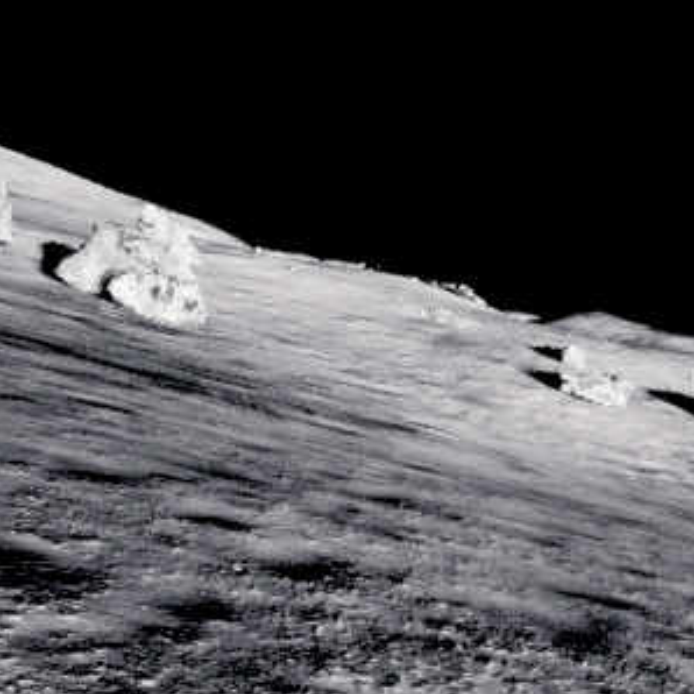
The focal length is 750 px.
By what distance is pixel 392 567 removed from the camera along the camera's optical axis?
5.93 meters

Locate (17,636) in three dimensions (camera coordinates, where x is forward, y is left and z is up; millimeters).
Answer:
(2958, 1373, -1209)

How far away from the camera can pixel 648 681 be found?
15.6ft

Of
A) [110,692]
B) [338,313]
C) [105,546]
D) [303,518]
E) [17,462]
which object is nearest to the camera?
[110,692]

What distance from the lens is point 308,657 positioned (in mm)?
3569

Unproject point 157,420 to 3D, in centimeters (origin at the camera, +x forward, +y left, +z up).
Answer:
(1019, 257, -106)

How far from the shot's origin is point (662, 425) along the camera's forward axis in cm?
3607

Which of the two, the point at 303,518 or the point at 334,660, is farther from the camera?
the point at 303,518

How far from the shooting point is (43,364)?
12404 millimetres

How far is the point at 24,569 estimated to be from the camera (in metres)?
3.73

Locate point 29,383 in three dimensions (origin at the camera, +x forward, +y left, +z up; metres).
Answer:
(10.18, 4.24, -0.56)

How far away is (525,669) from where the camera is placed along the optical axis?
4320mm

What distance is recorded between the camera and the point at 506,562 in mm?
7388

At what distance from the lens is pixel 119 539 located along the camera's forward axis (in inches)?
185

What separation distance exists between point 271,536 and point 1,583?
8.55ft

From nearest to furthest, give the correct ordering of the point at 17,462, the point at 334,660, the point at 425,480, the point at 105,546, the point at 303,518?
the point at 334,660
the point at 105,546
the point at 17,462
the point at 303,518
the point at 425,480

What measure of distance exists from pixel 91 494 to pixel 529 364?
1509 inches

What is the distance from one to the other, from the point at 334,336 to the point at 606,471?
14155 mm

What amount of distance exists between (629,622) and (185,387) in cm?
1053

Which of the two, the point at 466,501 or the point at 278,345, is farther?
the point at 278,345

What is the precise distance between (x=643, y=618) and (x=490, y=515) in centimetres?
371

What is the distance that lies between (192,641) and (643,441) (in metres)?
33.4

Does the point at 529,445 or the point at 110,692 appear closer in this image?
the point at 110,692
